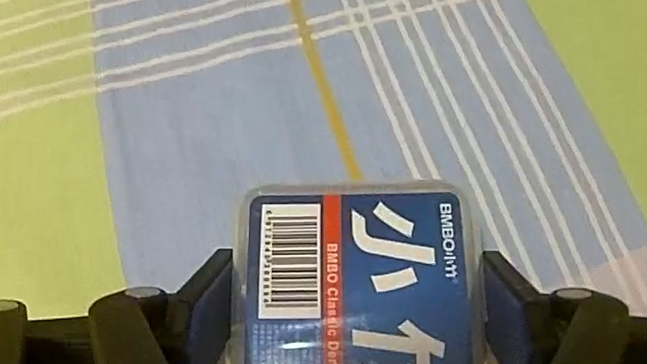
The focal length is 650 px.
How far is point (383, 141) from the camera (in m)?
0.189
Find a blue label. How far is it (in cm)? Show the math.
Position in the image: (361, 352)
Endpoints: (244, 319), (472, 317)
Span in pixels = √((472 − 244)² + (319 − 317)²) = 228 px
Real span ≈ 4.7 cm
Distance = focal length × real span ÷ span in pixels = 650 × 4.7 ÷ 228 = 13.4 cm
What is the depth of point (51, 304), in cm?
16.0
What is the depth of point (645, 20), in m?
0.215
